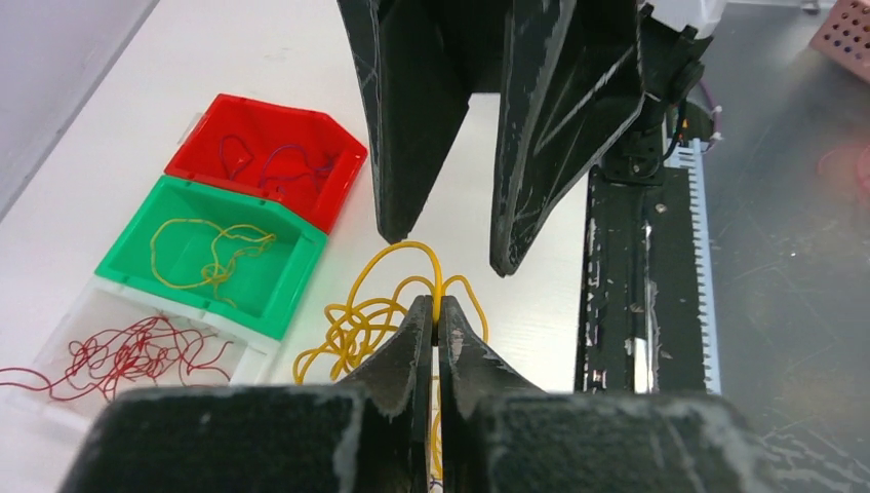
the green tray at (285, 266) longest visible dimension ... 18 centimeters
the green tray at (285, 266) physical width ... 12 centimeters
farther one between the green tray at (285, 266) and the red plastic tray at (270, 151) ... The red plastic tray
